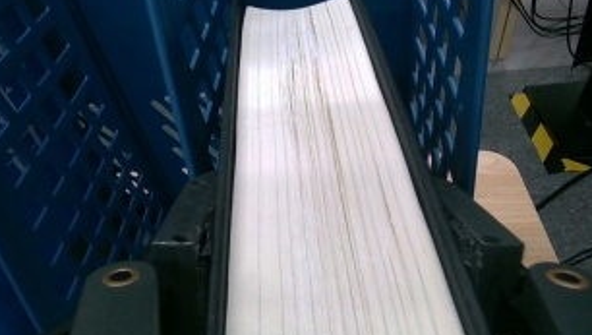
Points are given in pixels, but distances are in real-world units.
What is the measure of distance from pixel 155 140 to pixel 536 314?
0.242 metres

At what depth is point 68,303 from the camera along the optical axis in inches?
7.25

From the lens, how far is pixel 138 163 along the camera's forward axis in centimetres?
26.0

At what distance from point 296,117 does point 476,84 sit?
0.165 ft

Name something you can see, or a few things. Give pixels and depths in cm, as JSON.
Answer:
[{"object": "black book", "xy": [335, 186], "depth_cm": 8.6}]

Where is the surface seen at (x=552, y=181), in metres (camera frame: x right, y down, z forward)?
(0.647, 0.035, 1.081)

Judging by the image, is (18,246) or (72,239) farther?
(72,239)

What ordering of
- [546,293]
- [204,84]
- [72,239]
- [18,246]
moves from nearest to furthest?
[546,293], [204,84], [18,246], [72,239]

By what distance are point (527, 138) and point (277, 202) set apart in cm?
128.1

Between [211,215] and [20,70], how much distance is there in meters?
0.135

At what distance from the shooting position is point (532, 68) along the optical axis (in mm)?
1390

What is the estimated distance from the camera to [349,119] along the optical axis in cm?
9.8

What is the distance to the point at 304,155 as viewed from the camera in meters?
0.092

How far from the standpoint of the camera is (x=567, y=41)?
1444 millimetres

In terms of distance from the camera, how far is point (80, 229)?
19.8 centimetres

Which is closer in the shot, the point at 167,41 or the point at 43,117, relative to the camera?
the point at 167,41

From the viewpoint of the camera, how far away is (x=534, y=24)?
4.718 ft

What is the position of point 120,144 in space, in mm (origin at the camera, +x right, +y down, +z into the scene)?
(-103, -14, 243)
